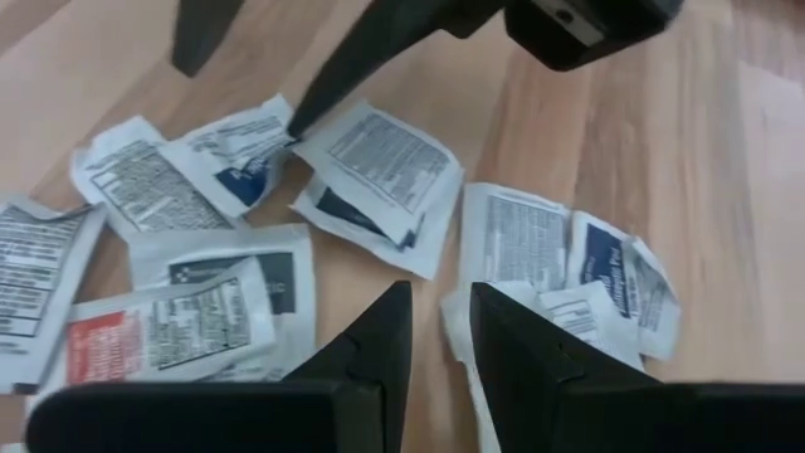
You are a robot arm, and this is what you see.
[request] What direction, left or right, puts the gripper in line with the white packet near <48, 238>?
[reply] left
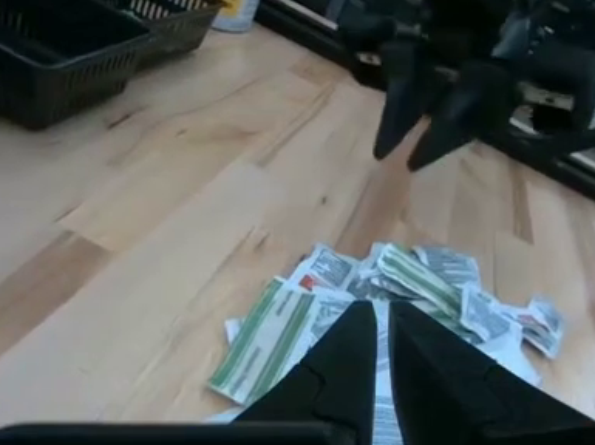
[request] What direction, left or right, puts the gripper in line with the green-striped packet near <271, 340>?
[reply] left
